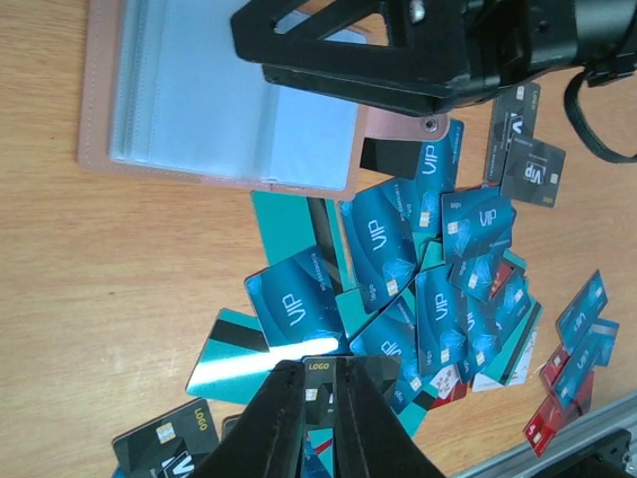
Seen from the camera, the surface at [153, 211] lies at a depth of 22.8 cm.
The depth at the black card marked LOGO at [320, 388] is 30.4 cm.
The surface at [503, 142] lies at roughly 35.4 cm from the camera.
The surface at [594, 392] has a depth from the camera of 52.6 cm.
